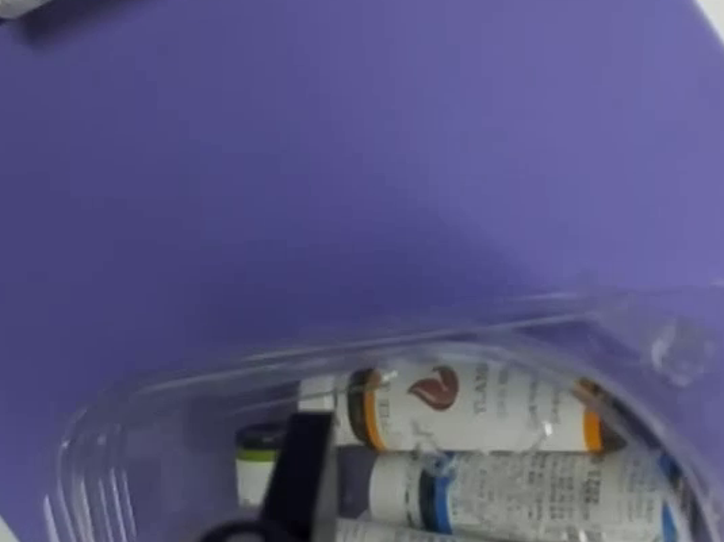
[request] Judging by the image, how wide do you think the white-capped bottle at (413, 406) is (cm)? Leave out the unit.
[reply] 2.2
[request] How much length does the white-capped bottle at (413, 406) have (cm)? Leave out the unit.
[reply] 7.3
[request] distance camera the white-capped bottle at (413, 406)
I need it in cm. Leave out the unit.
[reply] 23.6
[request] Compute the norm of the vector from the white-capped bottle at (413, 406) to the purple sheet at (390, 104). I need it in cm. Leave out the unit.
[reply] 7.6
